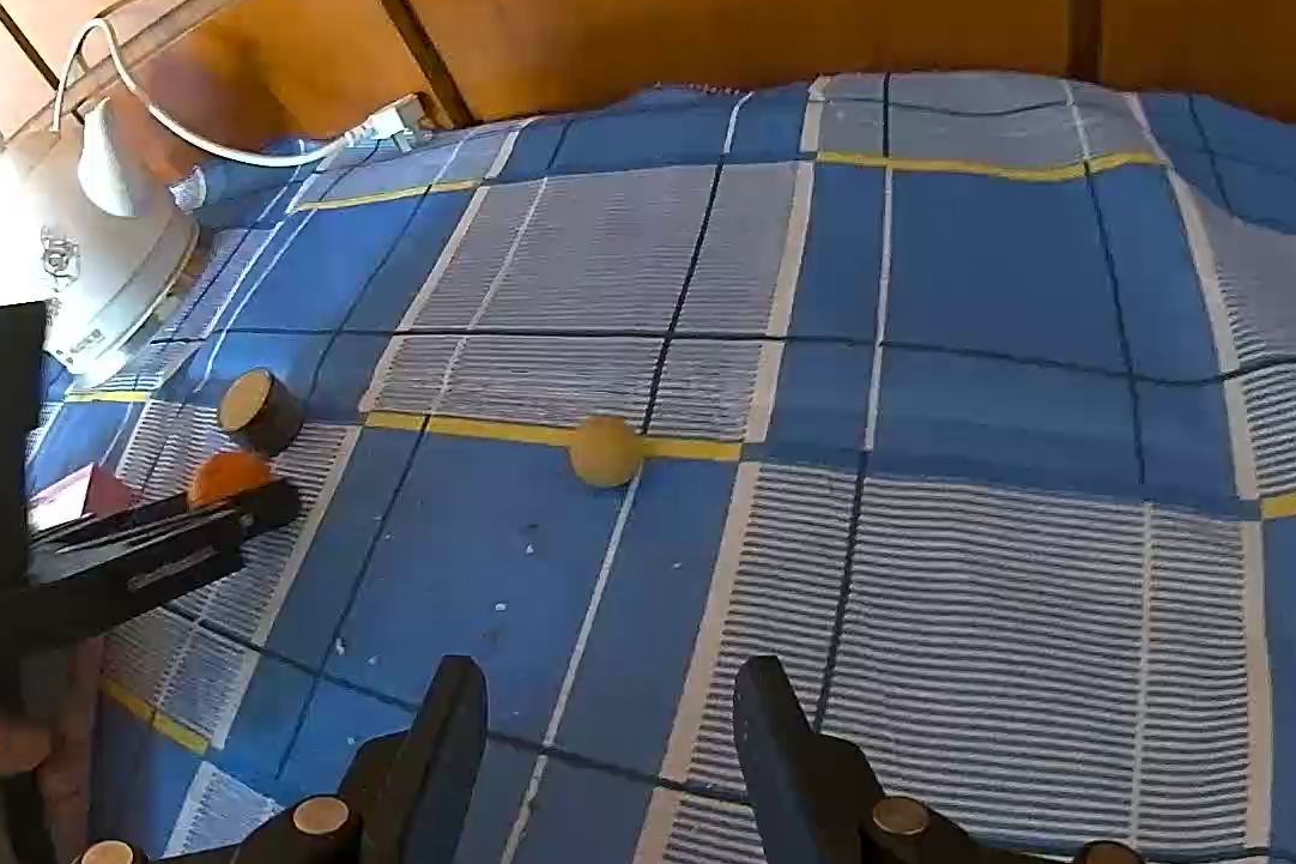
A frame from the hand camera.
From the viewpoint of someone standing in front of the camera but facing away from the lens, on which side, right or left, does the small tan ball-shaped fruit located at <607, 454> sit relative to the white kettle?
Right
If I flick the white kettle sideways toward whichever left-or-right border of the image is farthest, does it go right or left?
Right
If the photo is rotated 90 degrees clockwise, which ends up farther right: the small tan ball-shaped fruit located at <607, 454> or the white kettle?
The white kettle
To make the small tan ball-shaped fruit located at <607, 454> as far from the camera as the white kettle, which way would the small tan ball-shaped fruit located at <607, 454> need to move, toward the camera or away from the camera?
Away from the camera
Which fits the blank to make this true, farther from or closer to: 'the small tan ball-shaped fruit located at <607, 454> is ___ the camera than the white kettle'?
Closer to
